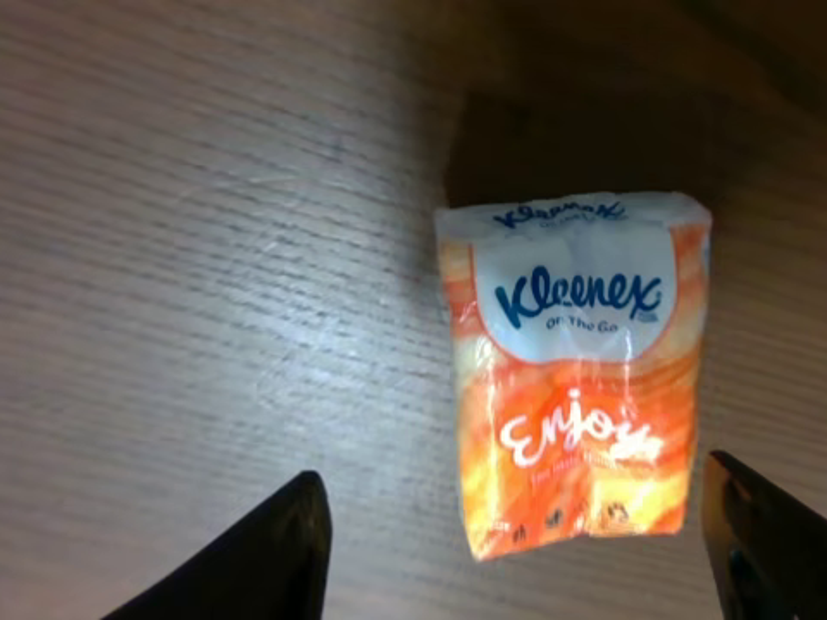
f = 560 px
Input: How should I move — left/right, up/down — so the gripper aims at the small orange tissue packet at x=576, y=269? Answer in centimeters. A rough figure will do.
Output: 1 centimetre to the right; 4 centimetres up
